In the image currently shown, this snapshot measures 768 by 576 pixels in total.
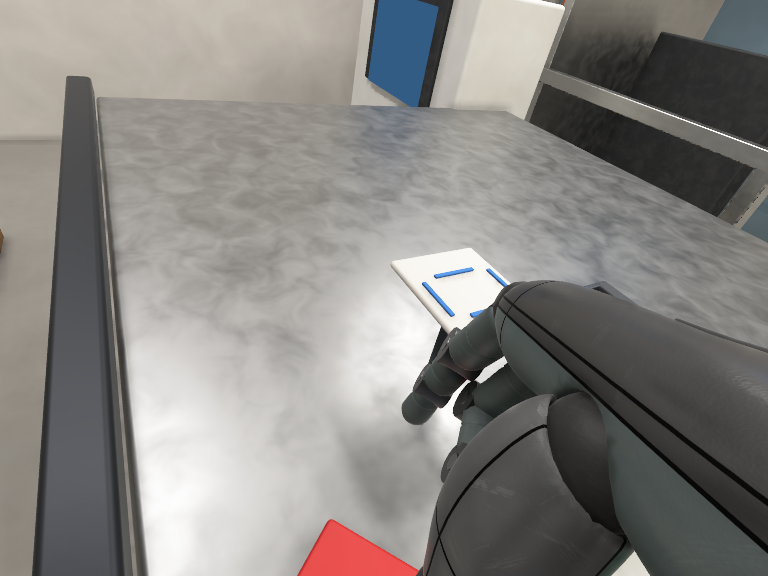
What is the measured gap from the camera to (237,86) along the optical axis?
2.936 meters

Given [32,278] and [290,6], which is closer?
[32,278]

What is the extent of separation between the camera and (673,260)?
2.833 feet

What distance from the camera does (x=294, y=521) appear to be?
349 millimetres

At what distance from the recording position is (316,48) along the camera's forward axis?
3.031 meters

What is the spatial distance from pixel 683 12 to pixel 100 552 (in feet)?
9.781

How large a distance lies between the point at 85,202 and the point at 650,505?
28.03 inches

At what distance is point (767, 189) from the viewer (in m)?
1.331

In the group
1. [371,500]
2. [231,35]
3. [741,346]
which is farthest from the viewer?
[231,35]

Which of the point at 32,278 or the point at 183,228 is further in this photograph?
the point at 32,278

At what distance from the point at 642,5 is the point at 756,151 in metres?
1.113

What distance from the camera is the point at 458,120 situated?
56.28 inches

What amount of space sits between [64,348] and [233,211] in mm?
380

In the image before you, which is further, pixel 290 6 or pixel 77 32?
pixel 290 6

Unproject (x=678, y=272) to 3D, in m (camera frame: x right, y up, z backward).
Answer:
(0.589, 0.031, -0.825)

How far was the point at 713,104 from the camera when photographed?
1.989 meters

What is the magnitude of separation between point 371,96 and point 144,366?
6.220 ft

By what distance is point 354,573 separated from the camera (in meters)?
0.308

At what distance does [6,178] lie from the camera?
7.188 feet

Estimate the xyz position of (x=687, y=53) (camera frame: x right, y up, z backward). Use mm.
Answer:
(1503, 1161, -2043)

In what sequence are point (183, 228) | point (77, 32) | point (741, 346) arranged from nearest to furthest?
point (741, 346) < point (183, 228) < point (77, 32)

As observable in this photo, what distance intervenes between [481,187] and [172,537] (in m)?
0.895

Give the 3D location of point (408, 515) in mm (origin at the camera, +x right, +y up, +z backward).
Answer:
(22, -203, -369)
